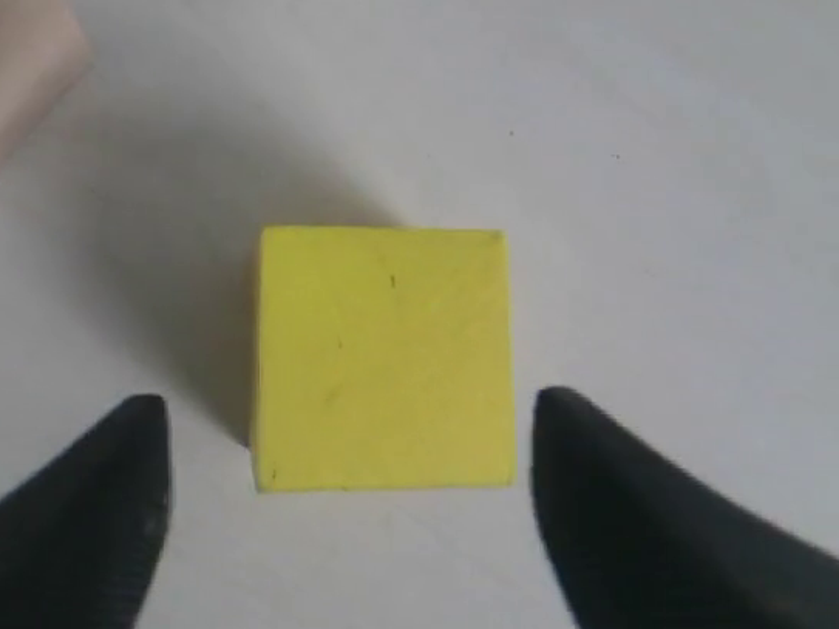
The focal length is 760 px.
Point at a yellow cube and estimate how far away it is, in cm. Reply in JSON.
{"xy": [383, 388], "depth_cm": 17.4}
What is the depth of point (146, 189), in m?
0.23
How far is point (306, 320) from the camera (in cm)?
17.4
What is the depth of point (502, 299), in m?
0.18
